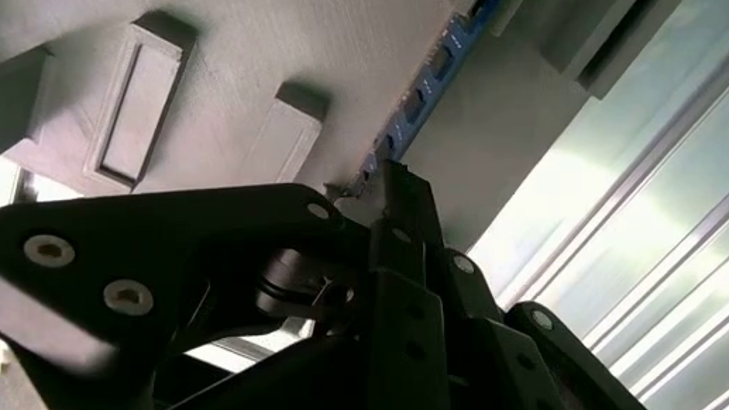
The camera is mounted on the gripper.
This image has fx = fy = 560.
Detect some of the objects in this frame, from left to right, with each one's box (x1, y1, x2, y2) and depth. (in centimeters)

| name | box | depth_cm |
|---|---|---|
| gray plastic block | [85, 13, 196, 190] | 16.8 |
| gray plastic block | [241, 83, 329, 185] | 17.9 |

